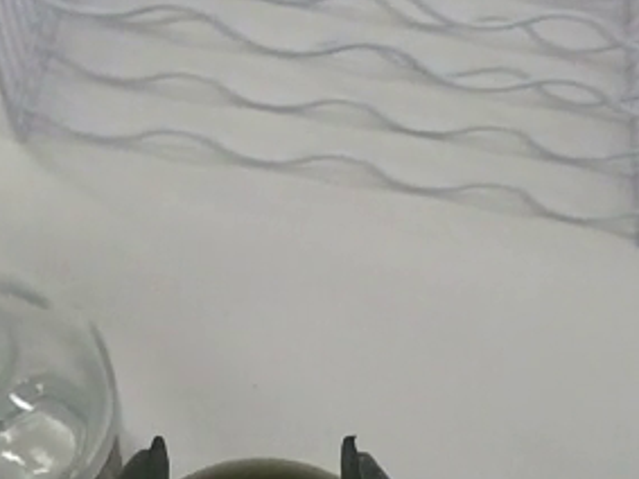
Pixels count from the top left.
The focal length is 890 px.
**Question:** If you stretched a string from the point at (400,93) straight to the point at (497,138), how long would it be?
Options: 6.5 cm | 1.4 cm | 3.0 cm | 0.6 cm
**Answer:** 6.5 cm

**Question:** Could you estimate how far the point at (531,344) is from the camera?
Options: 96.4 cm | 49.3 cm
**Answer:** 49.3 cm

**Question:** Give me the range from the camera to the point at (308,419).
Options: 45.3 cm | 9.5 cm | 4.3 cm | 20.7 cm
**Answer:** 45.3 cm

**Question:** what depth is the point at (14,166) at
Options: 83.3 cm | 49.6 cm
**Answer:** 49.6 cm

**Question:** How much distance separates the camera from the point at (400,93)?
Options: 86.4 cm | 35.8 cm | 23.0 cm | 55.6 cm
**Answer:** 55.6 cm

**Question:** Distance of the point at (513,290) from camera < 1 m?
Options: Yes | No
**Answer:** Yes

